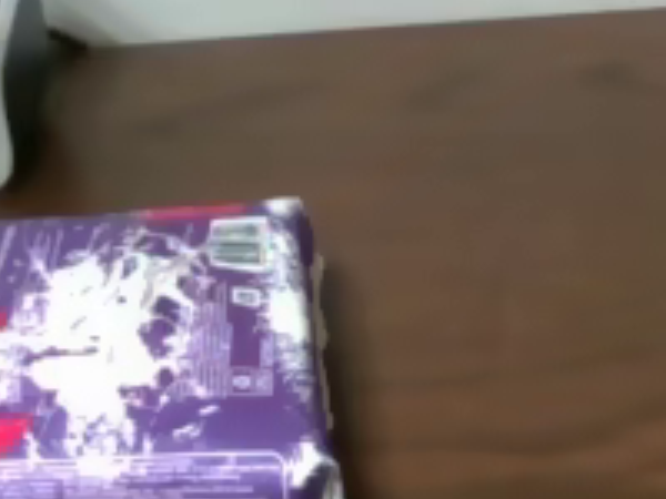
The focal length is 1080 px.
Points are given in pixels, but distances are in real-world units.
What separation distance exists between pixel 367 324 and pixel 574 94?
19.5cm

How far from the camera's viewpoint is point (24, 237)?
342 mm

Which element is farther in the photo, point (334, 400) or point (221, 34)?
point (221, 34)

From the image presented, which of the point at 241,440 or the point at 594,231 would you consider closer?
the point at 241,440

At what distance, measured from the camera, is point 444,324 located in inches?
15.30

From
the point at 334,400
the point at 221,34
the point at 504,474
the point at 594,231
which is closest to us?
the point at 504,474

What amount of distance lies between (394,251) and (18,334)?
0.551 ft

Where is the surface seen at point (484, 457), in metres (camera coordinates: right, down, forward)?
(0.046, 0.063, 0.333)

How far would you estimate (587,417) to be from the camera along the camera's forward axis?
34.3 centimetres

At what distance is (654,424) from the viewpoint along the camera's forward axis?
0.34 metres

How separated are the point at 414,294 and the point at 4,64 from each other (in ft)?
0.70

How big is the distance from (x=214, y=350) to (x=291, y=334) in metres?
0.02

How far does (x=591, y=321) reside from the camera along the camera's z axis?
15.01 inches

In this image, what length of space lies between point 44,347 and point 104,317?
0.02 metres

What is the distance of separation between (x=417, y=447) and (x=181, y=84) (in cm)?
29.4

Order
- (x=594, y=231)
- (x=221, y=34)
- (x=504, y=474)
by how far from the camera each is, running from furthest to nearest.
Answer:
(x=221, y=34)
(x=594, y=231)
(x=504, y=474)

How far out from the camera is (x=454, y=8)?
23.34 inches

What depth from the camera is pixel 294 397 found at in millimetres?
281

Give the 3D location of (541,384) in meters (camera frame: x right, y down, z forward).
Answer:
(0.068, 0.044, 0.358)

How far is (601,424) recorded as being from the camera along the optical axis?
0.34 metres

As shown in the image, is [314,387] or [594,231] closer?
[314,387]

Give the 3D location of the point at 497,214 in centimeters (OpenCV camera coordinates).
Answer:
(6.7, -1.4, 44.3)

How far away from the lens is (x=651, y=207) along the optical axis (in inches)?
17.22
